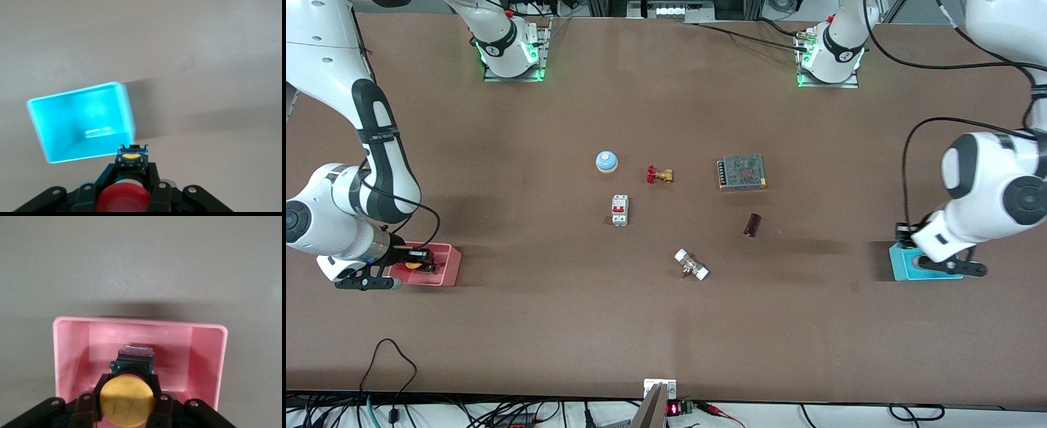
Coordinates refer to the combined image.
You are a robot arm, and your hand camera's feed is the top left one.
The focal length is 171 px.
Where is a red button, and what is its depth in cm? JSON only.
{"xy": [122, 199], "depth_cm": 10.4}
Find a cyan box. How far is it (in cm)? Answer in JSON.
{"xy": [66, 128], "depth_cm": 33.1}
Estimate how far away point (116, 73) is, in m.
0.303
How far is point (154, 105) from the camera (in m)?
0.309
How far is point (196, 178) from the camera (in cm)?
33.5
